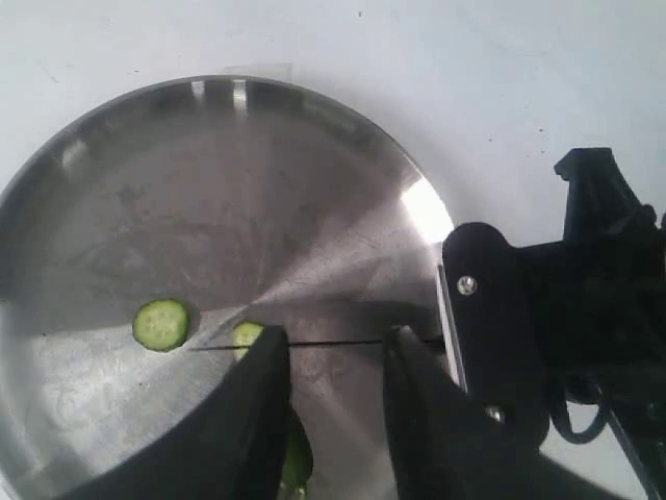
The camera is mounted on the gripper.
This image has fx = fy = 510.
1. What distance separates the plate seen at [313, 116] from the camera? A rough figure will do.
about 32 cm
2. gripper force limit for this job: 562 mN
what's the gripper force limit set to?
the gripper force limit is 562 mN.
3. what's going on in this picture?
a thin blade attached to a black device is held over a round metal dish with cut cucumber in it, with dark gripper fingers in the foreground.
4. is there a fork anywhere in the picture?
no, there's no fork in view.
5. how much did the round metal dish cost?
i can't tell its price from a photo.
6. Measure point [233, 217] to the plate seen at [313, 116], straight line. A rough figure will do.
about 8 cm
